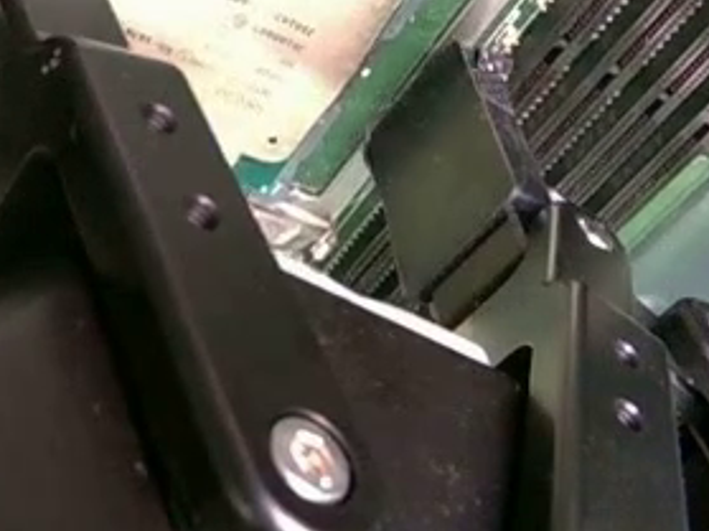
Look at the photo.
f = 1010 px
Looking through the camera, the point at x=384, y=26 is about 5.9 in away.
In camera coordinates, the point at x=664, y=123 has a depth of 6.8 in.
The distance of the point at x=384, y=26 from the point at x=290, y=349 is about 3.3 in.
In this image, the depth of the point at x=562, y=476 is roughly 3.4 in.
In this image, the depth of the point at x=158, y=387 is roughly 2.8 in.
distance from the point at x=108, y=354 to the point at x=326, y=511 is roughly 0.8 in
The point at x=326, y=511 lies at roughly 2.6 in from the camera.
